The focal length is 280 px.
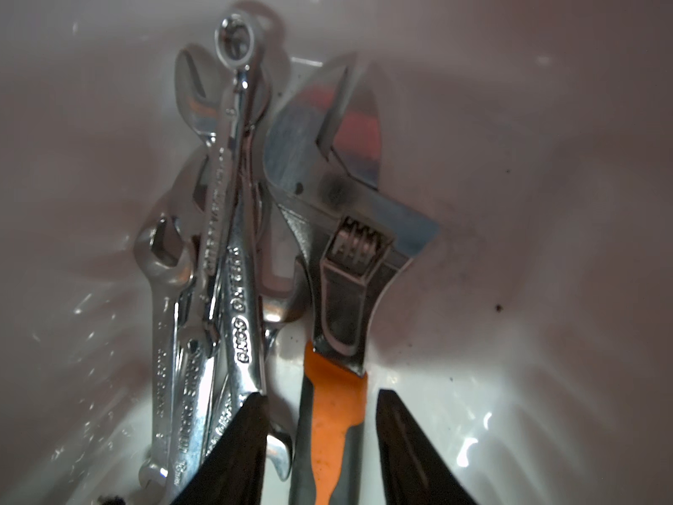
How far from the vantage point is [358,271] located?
9.6 centimetres

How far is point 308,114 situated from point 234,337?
0.077 metres

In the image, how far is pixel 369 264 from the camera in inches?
3.76

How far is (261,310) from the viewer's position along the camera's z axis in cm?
10.2

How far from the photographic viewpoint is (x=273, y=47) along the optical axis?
0.084m

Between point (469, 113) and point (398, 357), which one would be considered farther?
point (398, 357)

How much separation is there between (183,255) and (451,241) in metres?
0.095

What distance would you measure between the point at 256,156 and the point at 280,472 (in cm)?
12.1

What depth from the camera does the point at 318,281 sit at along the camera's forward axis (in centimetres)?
9.6

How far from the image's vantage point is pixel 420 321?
10.8 centimetres

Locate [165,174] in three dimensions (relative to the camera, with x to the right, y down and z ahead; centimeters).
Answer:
(-6.0, -2.6, 9.5)

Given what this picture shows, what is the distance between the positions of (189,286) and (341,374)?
0.063m

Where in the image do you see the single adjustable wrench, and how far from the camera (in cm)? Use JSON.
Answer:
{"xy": [350, 280], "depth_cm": 9.6}

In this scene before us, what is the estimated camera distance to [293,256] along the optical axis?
9.9 centimetres

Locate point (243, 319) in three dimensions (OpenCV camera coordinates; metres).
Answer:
(-0.035, 0.023, 0.102)

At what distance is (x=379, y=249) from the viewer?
95 millimetres

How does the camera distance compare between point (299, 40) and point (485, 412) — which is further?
point (485, 412)
